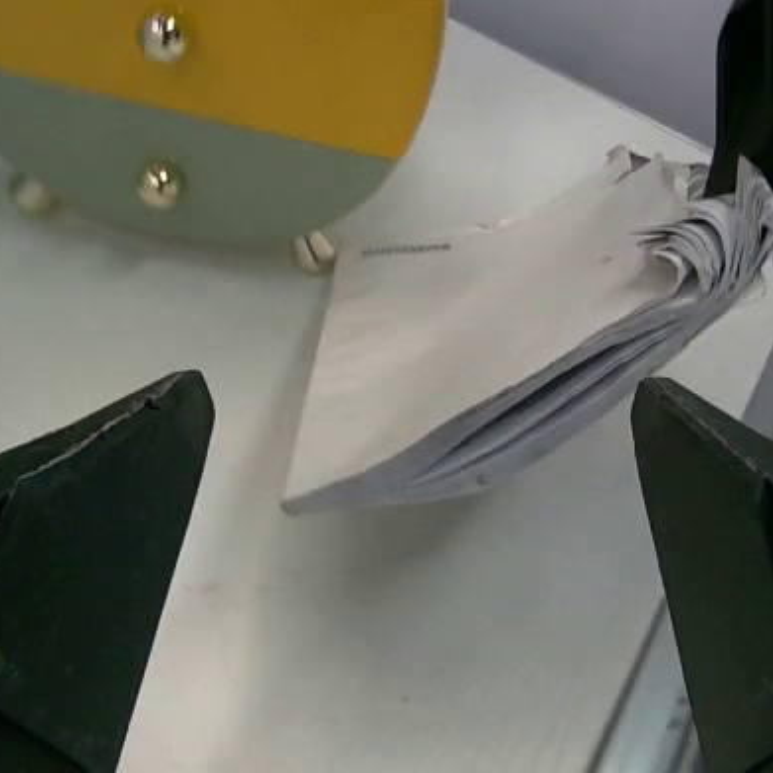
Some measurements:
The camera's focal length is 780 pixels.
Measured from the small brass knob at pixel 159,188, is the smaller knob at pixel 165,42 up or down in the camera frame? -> Up
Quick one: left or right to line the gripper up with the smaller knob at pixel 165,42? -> Left
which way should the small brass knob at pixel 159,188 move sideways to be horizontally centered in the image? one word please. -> Right
